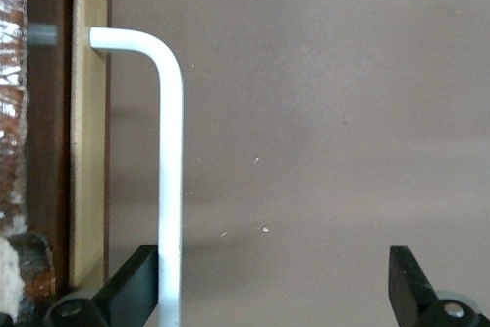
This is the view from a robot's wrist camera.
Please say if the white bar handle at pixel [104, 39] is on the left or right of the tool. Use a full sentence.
To line up with the white bar handle at pixel [104, 39], the gripper must shift left.
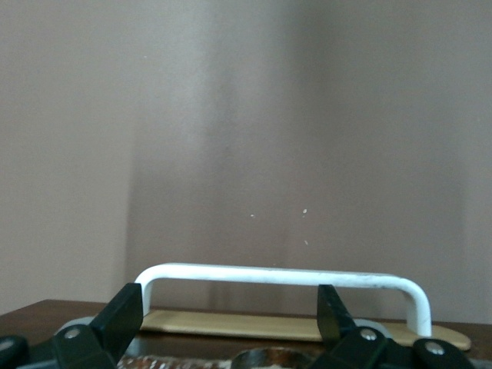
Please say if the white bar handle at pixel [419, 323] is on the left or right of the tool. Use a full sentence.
To line up with the white bar handle at pixel [419, 323], the gripper must shift right.
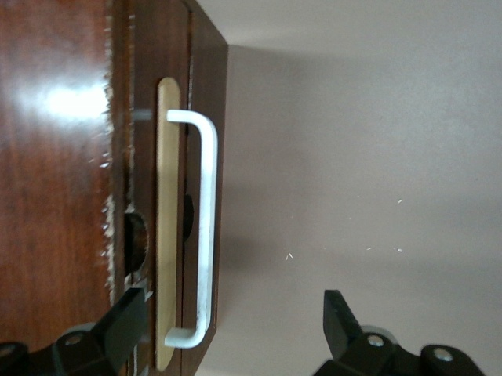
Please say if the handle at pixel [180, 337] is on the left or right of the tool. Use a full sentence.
To line up with the handle at pixel [180, 337], the gripper must shift left.
